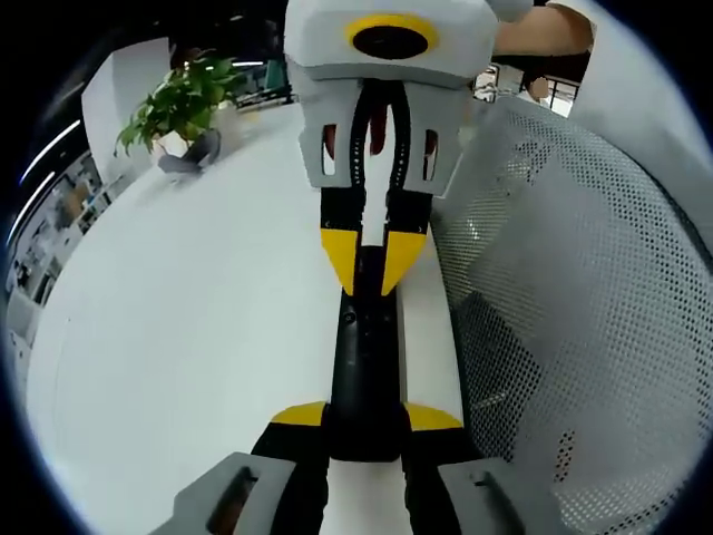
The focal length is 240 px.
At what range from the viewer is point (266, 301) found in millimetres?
177

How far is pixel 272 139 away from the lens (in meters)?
0.481

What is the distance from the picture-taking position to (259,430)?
116mm

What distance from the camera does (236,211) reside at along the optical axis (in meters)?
0.265

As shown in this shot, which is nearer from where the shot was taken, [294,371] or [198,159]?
[294,371]

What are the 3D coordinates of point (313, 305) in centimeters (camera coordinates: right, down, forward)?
(-4.2, 1.4, 17.4)

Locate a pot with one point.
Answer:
[172, 144]

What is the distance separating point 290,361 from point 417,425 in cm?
9.3

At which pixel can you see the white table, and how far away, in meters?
(189, 334), 0.155 meters

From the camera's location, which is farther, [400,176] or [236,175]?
[236,175]

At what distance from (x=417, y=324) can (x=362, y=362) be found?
5.0cm

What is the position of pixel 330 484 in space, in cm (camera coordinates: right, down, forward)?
(-2.2, 11.1, 9.8)

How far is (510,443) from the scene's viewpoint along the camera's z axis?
0.138 meters

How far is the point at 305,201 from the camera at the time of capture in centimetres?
26.8

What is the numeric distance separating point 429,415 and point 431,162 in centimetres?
12.9

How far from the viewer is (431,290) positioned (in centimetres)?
18.2

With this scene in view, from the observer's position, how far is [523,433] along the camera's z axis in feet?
0.437

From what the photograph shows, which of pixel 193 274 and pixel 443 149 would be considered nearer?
pixel 443 149

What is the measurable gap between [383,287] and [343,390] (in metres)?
0.069
